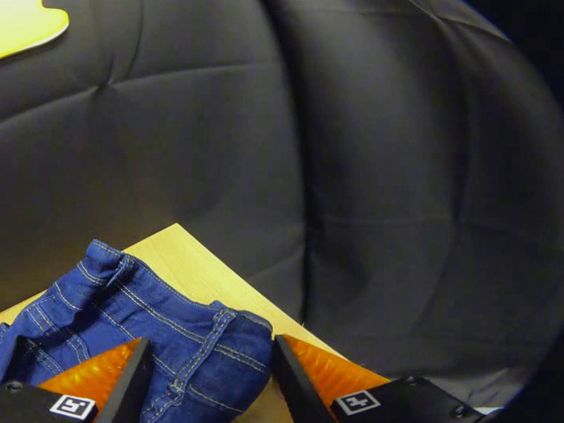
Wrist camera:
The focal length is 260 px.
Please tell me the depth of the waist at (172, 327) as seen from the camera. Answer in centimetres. approx. 13.2 centimetres
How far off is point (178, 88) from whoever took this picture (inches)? approx. 9.3 inches
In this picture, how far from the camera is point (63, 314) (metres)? approx. 0.111 metres
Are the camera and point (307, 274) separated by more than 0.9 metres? no
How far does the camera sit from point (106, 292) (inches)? approx. 5.3 inches
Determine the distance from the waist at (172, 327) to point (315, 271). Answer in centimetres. approx. 45.7 centimetres
